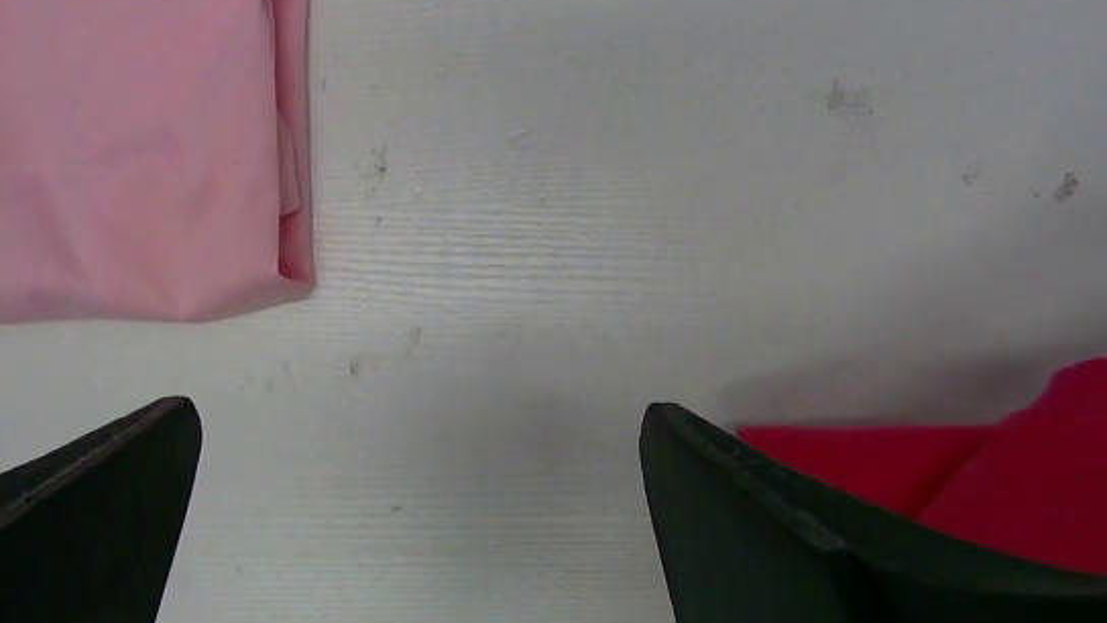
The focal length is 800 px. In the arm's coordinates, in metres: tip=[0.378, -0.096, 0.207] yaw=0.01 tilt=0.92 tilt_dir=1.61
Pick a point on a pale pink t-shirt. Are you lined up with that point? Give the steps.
Pale pink t-shirt: pixel (55, 25)
Where the gripper would land if lowered vertically: (452, 382)
Error right in the image ≈ -0.164 m
Error up in the image ≈ 0.147 m
Image right, in the arm's axes = (cos(yaw), sin(yaw)) = (cos(0.01), sin(0.01)) = (1.000, 0.010)
Image up, in the arm's axes = (-sin(yaw), cos(yaw)) = (-0.010, 1.000)
Move = error right * image right + error up * image up = -0.164 * (1.000, 0.010) + 0.147 * (-0.010, 1.000) = (-0.165, 0.145) m
Goal = tip + move = (0.378, -0.096) + (-0.165, 0.145) = (0.213, 0.049) m
Length of the move = sqrt((-0.165)^2 + 0.145^2) = 0.220 m
Lined up (within 0.02 m)? 0.220 >= 0.02, so no
